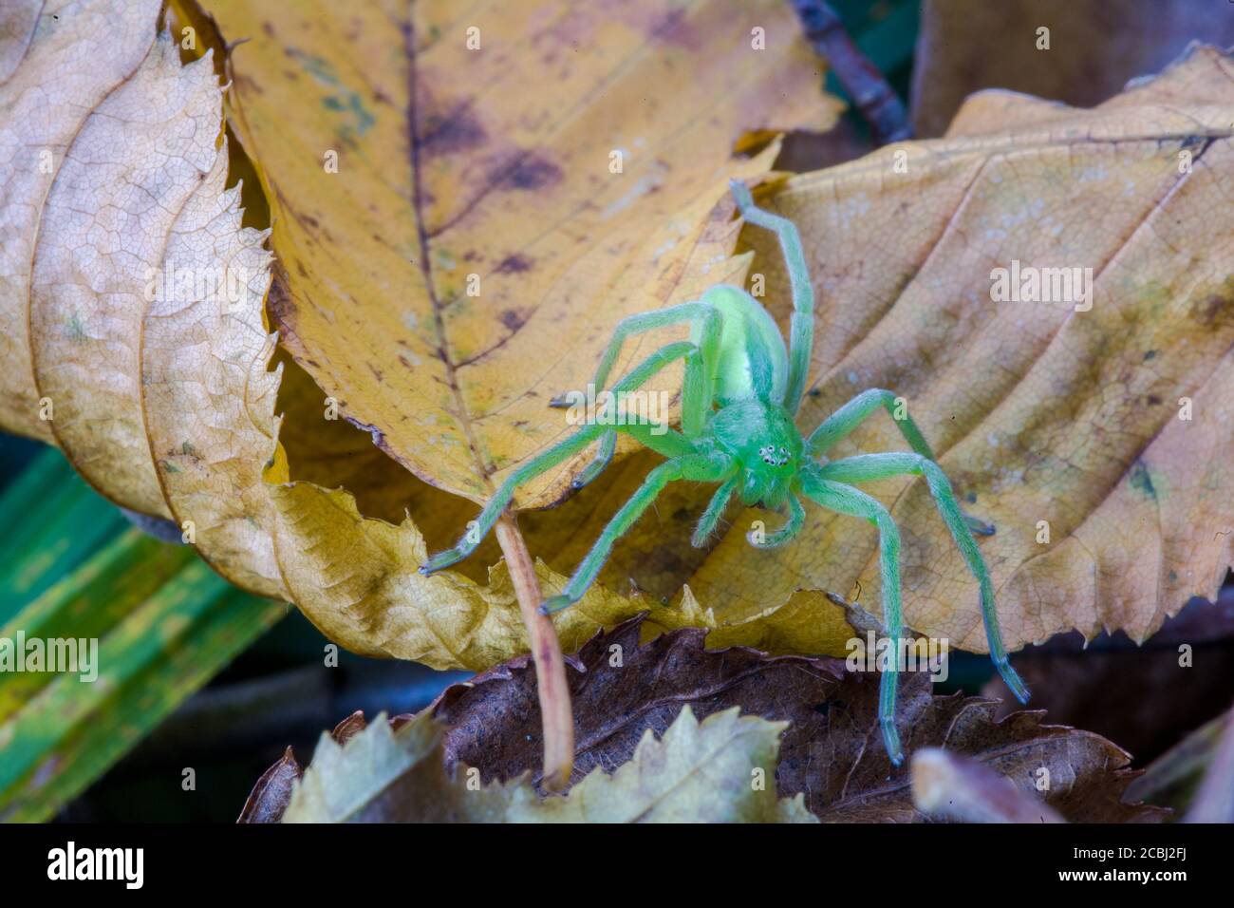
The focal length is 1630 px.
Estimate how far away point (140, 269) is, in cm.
8.8
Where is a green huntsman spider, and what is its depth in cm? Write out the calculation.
Location: (756, 447)
Opposite edges: (603, 358), (1027, 690)
Span in pixels = √((1027 − 603)² + (690 − 358)²) = 539 px
Actual span ≈ 3.2 cm
Depth = focal length × actual span / span in pixels = 1630 × 3.2 / 539 = 9.7 cm
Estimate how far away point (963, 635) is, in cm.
9.2
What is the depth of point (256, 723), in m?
0.10
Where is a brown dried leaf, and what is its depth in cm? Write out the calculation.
Location: (782, 694)
Opposite edges: (447, 690), (1133, 773)
Span in pixels = √((1133 − 447)² + (773 − 690)²) = 691 px
Actual span ≈ 3.5 cm
Depth = focal length × actual span / span in pixels = 1630 × 3.5 / 691 = 8.3 cm
